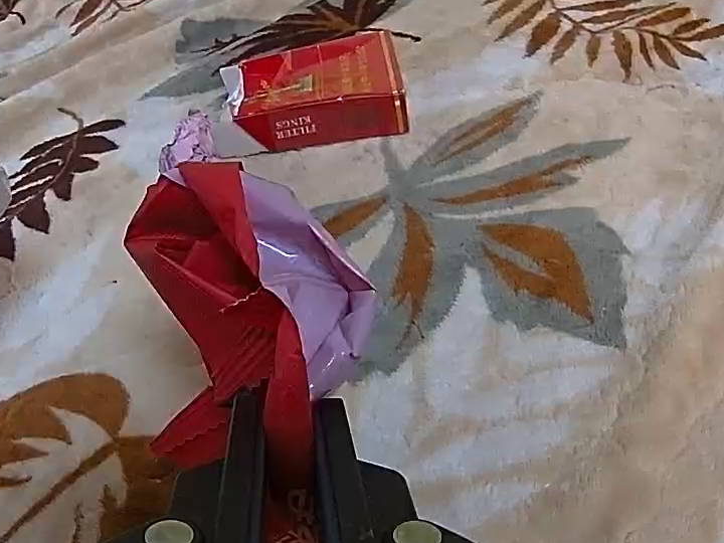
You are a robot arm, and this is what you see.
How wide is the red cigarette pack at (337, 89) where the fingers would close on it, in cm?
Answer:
roughly 7.6 cm
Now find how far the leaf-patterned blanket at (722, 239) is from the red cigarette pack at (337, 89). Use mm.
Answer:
The distance is about 171 mm.
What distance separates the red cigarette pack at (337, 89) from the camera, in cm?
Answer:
Close to 26.4 cm.
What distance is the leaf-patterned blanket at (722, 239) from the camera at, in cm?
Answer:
Its depth is about 18.2 cm.
